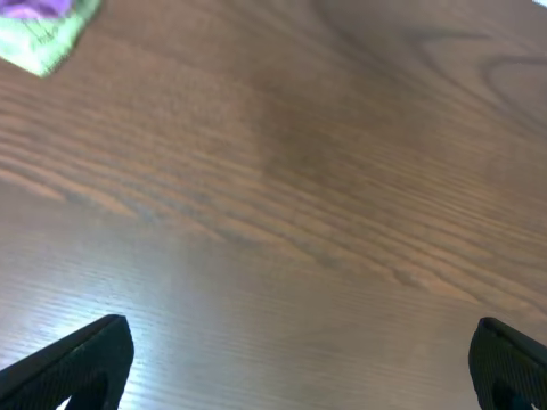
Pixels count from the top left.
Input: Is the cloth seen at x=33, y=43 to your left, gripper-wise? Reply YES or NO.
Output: YES
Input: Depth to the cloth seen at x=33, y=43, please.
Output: 286 mm
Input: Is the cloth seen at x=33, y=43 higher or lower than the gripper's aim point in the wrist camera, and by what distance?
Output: up by 60 mm
